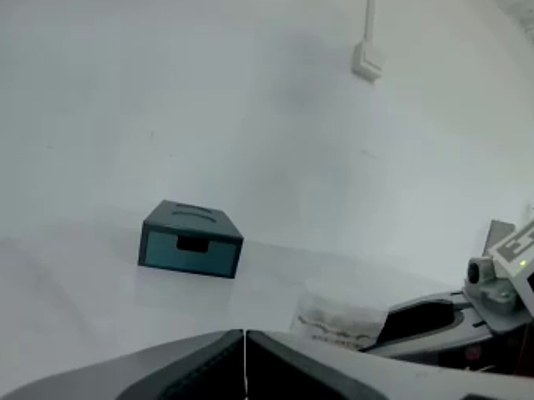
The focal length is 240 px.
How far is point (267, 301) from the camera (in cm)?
32.3
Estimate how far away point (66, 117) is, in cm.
46.6
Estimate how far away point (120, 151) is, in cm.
51.0
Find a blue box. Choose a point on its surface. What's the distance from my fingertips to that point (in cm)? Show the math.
Where the fingertips would meet: at (260, 326), depth ≈ 11.0 cm
Blue box: at (191, 240), depth ≈ 34.5 cm
Forward = object depth - fingertip depth = 34.5 - 11.0 = 23.5 cm
Right of the fingertips ≈ -8.6 cm
Down from the fingertips ≈ -1.9 cm
Total distance = sqrt(forward^2 + right^2 + down^2) = sqrt(23.5^2 + (-8.6)^2 + (-1.9)^2) = 25.1 cm
